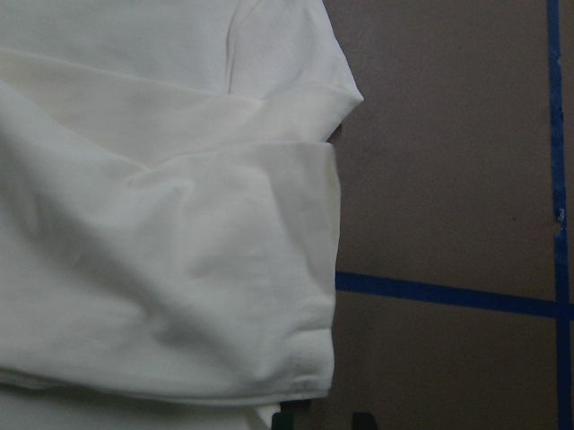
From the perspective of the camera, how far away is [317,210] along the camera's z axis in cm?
19.9

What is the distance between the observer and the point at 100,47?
218mm

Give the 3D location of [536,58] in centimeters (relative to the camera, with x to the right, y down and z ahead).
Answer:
(17.3, -10.8, 28.7)

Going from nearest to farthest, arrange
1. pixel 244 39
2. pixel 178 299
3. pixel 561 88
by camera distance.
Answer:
pixel 178 299 < pixel 244 39 < pixel 561 88

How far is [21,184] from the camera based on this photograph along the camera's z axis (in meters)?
0.180

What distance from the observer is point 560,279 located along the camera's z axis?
0.255 meters

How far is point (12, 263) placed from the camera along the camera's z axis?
178 mm

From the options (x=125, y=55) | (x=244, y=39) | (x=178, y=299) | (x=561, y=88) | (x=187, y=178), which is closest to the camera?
(x=178, y=299)

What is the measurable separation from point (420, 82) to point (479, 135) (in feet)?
0.165

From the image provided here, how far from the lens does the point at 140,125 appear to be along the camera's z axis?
0.689 feet

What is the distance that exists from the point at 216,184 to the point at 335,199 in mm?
61

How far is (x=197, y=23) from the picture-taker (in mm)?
235

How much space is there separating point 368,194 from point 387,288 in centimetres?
5.4

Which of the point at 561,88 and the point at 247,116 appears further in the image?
the point at 561,88

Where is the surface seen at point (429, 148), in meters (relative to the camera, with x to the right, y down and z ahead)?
(0.086, -0.040, 0.253)

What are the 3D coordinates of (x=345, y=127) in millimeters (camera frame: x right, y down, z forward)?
(34, -50, 243)

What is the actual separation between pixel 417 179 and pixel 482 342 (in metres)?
0.100

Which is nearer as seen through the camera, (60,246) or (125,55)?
(60,246)

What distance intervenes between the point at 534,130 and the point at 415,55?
95 millimetres

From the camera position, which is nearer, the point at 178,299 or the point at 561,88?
the point at 178,299

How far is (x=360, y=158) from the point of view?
0.241 m

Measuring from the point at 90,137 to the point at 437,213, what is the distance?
19.3 centimetres

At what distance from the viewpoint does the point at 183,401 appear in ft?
0.575
